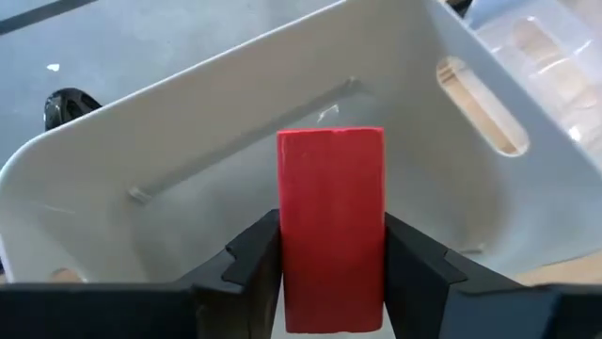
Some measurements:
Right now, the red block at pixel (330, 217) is 24 mm from the gripper tips.
